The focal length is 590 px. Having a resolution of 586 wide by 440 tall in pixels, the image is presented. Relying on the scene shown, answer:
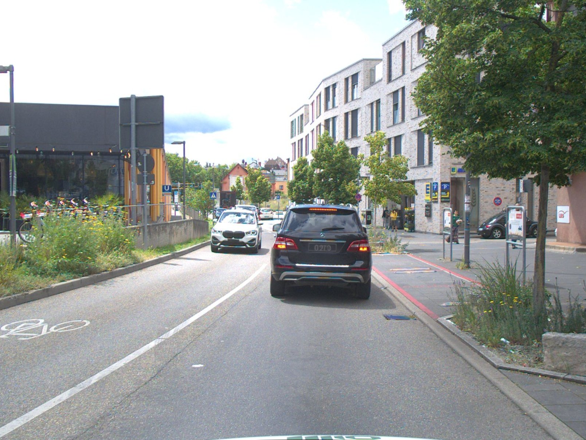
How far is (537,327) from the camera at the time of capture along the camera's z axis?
22.1ft

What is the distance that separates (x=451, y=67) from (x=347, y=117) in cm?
5013

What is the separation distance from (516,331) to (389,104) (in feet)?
138

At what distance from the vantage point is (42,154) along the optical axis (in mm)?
25372

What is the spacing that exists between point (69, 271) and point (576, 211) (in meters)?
18.2

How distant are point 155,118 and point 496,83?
15.8 m

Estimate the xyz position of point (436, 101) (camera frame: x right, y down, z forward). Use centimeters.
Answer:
(181, -142, 745)

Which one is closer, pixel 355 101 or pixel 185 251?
pixel 185 251

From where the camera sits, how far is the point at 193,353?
6836 millimetres

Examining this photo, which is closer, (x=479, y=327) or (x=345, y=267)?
(x=479, y=327)

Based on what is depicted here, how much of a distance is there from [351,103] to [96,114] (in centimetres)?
3726

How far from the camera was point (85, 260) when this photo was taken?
42.9 ft

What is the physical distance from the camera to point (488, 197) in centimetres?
3849

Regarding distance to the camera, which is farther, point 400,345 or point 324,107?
point 324,107

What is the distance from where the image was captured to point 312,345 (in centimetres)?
707

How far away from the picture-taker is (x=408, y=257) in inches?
808

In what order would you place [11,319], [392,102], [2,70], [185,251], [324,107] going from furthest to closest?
[324,107]
[392,102]
[185,251]
[2,70]
[11,319]

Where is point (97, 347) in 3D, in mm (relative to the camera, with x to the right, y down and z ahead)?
(-2288, 1420, 6994)

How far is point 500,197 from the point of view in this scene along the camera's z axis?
3853 centimetres

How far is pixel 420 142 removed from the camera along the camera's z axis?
137ft

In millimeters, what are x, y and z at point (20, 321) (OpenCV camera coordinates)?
(-3826, 1362, 8382)

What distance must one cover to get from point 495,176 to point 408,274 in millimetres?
8233

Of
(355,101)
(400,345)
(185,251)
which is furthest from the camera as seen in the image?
(355,101)
